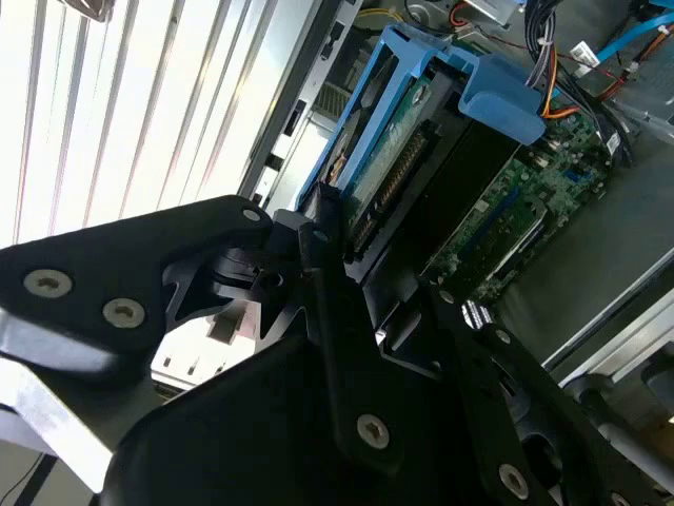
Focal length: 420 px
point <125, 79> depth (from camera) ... 43.9 cm
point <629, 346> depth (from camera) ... 62.4 cm
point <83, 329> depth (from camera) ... 6.2 cm
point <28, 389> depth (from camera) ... 6.3 cm
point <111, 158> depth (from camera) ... 48.5 cm
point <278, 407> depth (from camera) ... 6.9 cm
